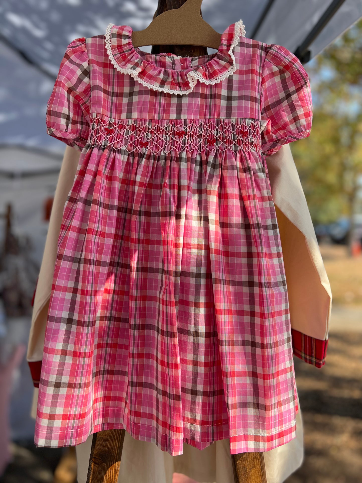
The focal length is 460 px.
Does the red plaid garment located at (171,246) measure wider than 40 centimetres across?
No.
camera to the short sleeve cuff located at (68,138) distance pls
Measure in centimetres. A rough figure will do.
Around 58 centimetres.
How big is the red plaid garment located at (171,246) along its longest side? Measure in centimetres. A rough figure will do.
Around 48 centimetres.
What is the true length of the puff sleeve located at (71,98), not its size in pixels? Measure in centimetres. A rough figure will do.
Around 13 centimetres.
wondering how long the ruffled collar is
Measure in centimetres. A rough figure will do.
Around 15 centimetres.
